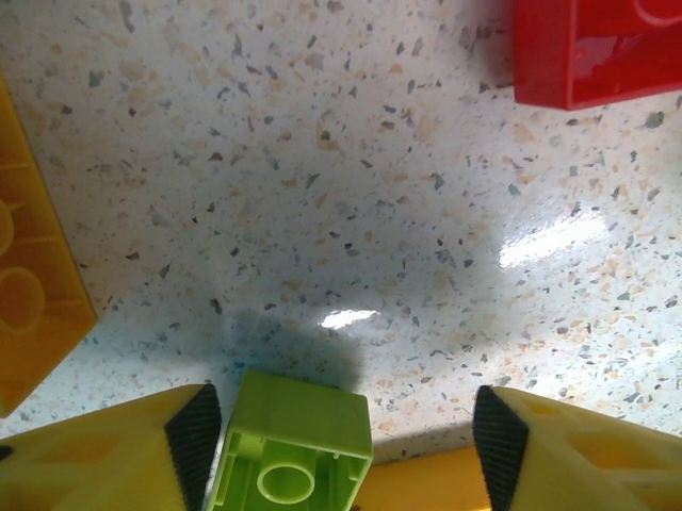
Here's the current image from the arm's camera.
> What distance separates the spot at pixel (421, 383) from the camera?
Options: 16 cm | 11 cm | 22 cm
11 cm
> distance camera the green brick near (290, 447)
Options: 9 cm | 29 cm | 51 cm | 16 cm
9 cm
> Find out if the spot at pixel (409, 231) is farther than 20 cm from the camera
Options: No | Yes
No
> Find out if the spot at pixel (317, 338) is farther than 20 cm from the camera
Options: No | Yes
No
